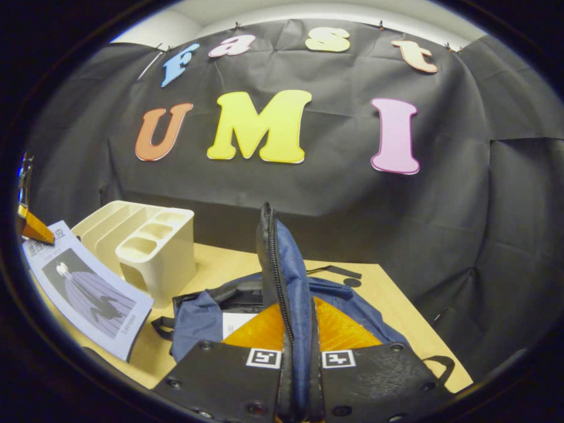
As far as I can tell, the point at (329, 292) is 353 mm from the camera.
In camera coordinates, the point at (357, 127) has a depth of 537 mm.
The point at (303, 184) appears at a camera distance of 597 mm.
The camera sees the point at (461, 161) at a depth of 446 mm.
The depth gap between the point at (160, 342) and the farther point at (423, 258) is 313 mm.
